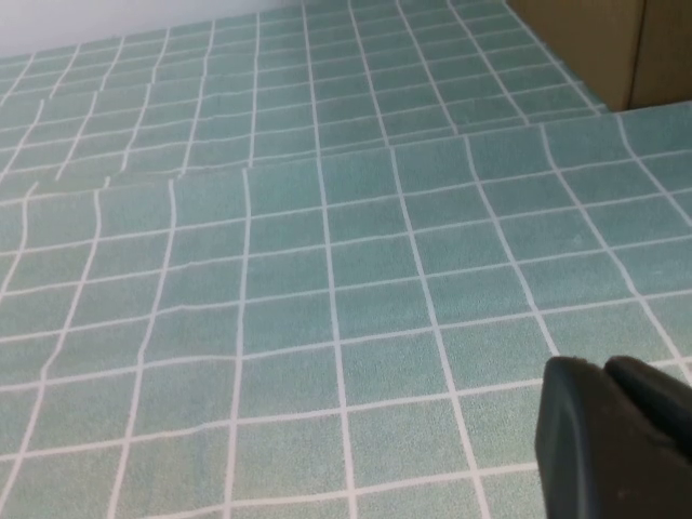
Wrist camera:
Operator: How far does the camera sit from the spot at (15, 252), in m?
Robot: about 0.432 m
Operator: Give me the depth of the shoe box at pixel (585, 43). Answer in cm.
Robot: about 45.0 cm
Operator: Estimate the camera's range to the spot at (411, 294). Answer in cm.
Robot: about 33.7 cm
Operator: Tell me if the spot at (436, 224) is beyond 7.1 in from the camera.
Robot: yep
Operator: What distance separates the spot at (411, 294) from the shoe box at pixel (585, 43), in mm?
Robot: about 238 mm
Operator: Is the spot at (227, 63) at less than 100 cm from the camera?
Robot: yep
